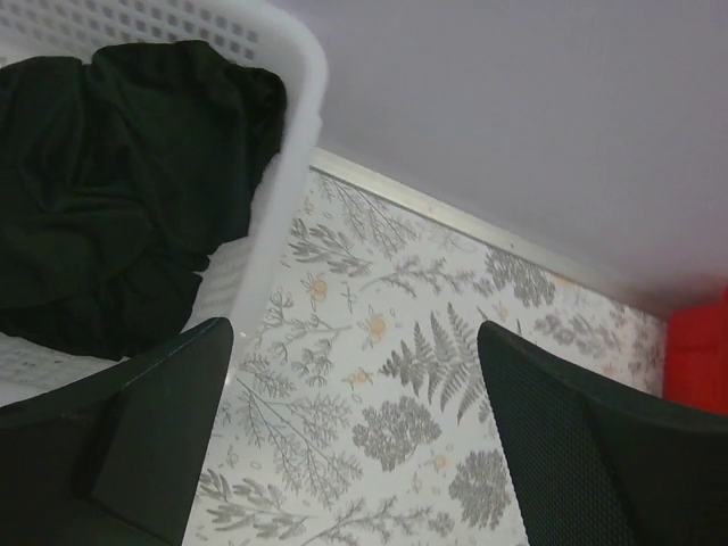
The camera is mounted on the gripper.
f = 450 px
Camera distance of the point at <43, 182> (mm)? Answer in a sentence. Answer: That's 288 mm.
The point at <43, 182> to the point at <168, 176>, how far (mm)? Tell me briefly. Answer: Roughly 82 mm in a straight line.
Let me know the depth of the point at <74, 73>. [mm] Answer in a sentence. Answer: It's roughly 285 mm from the lens.
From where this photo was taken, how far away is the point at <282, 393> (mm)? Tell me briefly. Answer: Somewhere near 337 mm.
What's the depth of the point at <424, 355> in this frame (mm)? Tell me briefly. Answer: Estimated at 378 mm.
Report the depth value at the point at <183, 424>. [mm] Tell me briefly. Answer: 111 mm from the camera.
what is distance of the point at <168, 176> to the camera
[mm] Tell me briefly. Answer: Estimated at 290 mm.
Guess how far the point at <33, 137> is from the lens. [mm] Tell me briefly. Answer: Close to 283 mm.
